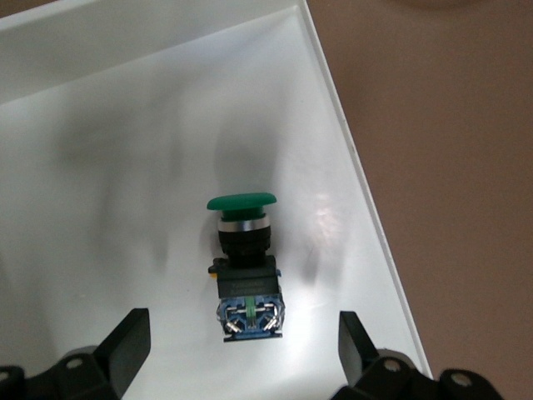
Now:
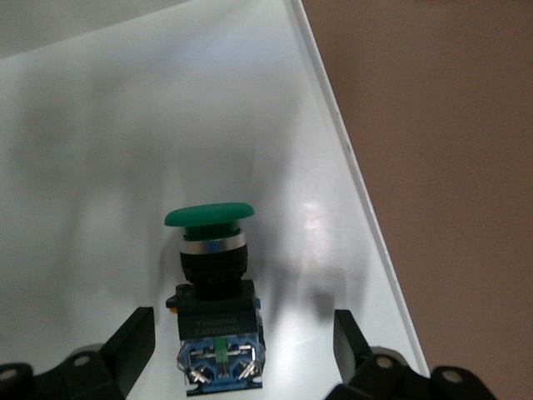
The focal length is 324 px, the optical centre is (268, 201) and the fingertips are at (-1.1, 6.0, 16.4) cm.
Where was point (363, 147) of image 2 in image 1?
[367, 148]
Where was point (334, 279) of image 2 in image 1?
[340, 256]
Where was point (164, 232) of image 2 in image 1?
[206, 213]
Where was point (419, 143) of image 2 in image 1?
[418, 144]
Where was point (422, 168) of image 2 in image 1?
[421, 166]
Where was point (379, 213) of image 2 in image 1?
[381, 205]
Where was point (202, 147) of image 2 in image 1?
[232, 148]
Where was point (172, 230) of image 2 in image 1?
[212, 212]
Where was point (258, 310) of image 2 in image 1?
[279, 278]
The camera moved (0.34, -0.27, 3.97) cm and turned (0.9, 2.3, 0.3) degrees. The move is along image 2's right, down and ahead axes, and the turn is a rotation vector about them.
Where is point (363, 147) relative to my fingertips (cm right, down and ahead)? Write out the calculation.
Match in image 1: (367, 148)
Lens distortion: small, but the shift is too small to rely on once the turn is undone
Estimated depth ≈ 23.5 cm
Right of the camera = (x - centre x) * depth / focal length = (363 - 268) * 23.5 / 324 = 6.9 cm
Down from the camera = (y - centre y) * depth / focal length = (147 - 201) * 23.5 / 324 = -3.9 cm
From the fingertips = (right, down, depth) - fingertips = (6.9, -3.9, 23.5) - (-1.1, 6.0, 16.4) = (8.0, -9.9, 7.1) cm
Between the fingers? no
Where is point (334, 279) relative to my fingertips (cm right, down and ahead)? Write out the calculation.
Match in image 1: (340, 256)
Lens distortion: small
With the camera's turn undone = (340, 256) rotated by (-0.9, -2.3, -0.3) degrees = (327, 260)
Shift in y = 260 - 279 = -19 px
Pixels from centre = 260 - 201 = 59 px
Depth = (focal length * move down - pixels from centre * move ahead) / shift = (324 * (-0.27) - 59 * 3.97) / (-19) = (-87.48 - 234.23) / (-19) = -321.71 / (-19) = 16.9 cm
Right of the camera = (x - centre x) * depth / focal length = (334 - 268) * 16.9 / 324 = 3.4 cm
Down from the camera = (y - centre y) * depth / focal length = (279 - 201) * 16.9 / 324 = 4.1 cm
From the fingertips = (right, down, depth) - fingertips = (3.4, 4.1, 16.9) - (-1.1, 6.0, 16.4) = (4.5, -1.9, 0.5) cm
Between the fingers? maybe
